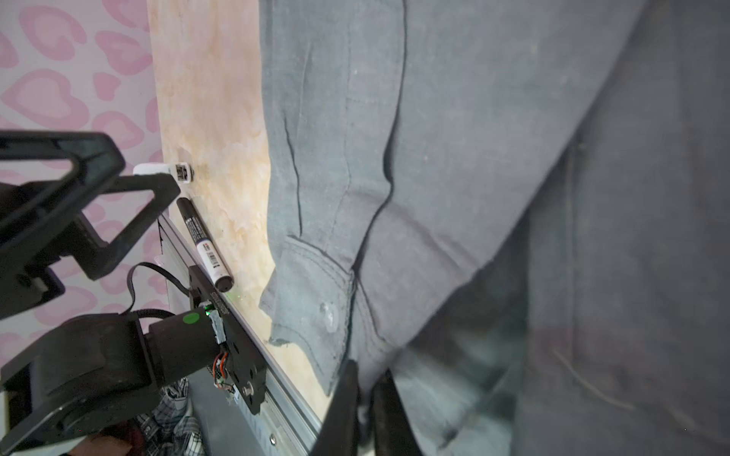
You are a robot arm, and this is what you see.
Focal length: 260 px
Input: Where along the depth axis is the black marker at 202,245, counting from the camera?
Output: 28.7 cm
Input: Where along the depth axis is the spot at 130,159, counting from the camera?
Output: 44.2 cm
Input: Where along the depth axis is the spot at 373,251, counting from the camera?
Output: 9.9 cm
